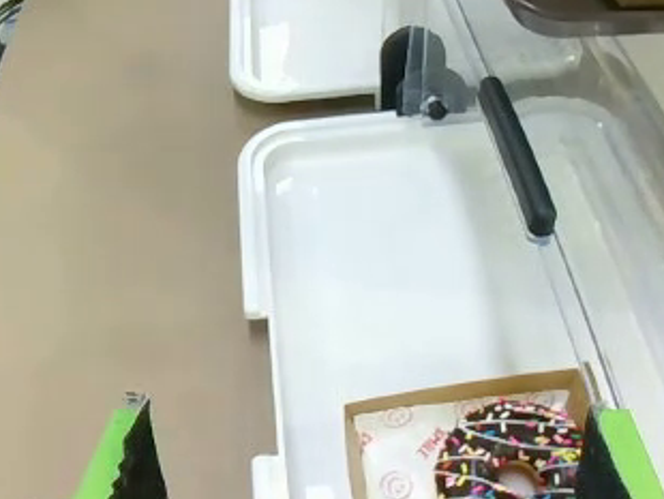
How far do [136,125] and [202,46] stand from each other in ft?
0.40

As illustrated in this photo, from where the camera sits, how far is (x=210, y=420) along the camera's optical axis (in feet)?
1.54

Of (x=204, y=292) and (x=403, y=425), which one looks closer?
(x=403, y=425)

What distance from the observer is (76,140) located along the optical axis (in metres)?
0.65

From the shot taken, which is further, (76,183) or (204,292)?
(76,183)

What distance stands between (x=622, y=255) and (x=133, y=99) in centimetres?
43.7

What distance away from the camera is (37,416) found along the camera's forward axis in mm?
474

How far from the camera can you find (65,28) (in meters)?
0.76

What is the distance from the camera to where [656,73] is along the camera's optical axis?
6.693 feet

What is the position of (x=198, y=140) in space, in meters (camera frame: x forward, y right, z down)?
(0.636, -0.112, -0.090)

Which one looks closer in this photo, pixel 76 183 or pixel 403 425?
pixel 403 425

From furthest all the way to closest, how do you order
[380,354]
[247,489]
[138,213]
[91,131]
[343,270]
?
[91,131], [138,213], [343,270], [380,354], [247,489]

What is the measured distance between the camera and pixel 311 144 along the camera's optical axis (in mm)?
596

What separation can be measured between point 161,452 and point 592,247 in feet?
1.07

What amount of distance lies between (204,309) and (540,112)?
0.31 m

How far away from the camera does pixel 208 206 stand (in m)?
0.59

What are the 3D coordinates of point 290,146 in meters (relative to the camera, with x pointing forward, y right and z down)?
(0.595, -0.032, -0.079)

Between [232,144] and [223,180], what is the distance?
0.137ft

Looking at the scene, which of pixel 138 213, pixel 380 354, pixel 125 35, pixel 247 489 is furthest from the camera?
pixel 125 35

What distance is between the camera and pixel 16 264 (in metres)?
0.56

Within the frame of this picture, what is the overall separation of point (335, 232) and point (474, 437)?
20.1cm

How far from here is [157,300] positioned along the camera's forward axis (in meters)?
0.53

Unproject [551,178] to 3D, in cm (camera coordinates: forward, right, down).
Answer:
(58.0, 16.9, -5.3)
